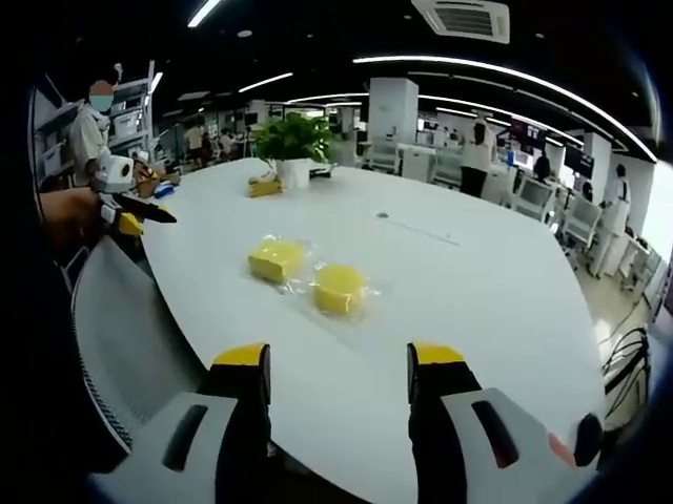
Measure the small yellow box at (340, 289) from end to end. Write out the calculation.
Real size ≈ 7.3 cm
Endpoints: (314, 287), (361, 292)
Size in the image = √((361 − 314)² + (292 − 287)²) = 47 px
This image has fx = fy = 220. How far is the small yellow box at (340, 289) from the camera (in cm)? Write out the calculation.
Depth = focal length × real size / size in the image = 220 × 7.3 / 47 = 34.2 cm
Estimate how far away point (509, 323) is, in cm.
28.9
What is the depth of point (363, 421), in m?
0.187
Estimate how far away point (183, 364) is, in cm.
22.7
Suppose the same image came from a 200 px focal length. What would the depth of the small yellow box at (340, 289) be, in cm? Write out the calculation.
Depth = focal length × real size / size in the image = 200 × 7.3 / 47 = 31.1 cm
